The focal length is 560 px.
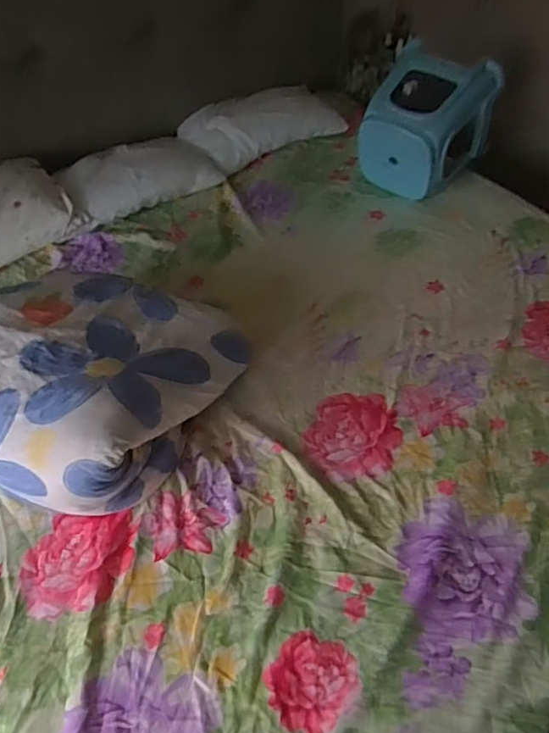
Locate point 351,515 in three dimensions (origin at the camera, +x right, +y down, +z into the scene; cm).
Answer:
(14.2, 27.5, 102.6)

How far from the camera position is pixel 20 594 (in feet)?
3.143

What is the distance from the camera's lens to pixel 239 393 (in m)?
1.227

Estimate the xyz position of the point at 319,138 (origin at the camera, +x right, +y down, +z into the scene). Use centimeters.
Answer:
(15.0, -75.3, 184.9)

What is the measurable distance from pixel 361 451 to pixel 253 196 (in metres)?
0.934

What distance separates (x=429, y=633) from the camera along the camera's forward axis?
0.887 metres

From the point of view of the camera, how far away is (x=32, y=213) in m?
1.507

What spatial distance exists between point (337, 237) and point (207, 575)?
1008 mm

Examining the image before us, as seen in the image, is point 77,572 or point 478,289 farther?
point 478,289

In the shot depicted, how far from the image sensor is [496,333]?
130.3 cm

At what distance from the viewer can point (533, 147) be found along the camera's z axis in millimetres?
2087

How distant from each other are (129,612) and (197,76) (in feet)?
5.703

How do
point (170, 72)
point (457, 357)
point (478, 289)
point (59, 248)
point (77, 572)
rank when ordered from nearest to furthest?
point (77, 572)
point (457, 357)
point (478, 289)
point (59, 248)
point (170, 72)

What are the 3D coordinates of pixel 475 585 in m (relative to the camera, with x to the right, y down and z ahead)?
(0.336, 0.366, 0.927)

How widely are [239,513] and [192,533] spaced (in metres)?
0.092

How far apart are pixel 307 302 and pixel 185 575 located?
28.60 inches

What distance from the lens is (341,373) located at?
1242 mm

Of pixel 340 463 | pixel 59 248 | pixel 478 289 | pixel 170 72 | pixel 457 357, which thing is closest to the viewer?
pixel 340 463

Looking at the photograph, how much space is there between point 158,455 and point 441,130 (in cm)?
113.3

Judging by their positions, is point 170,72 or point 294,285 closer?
point 294,285

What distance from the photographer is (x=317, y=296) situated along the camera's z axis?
4.669 feet

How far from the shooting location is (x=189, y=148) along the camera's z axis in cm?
177.3

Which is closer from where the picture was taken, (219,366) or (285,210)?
(219,366)
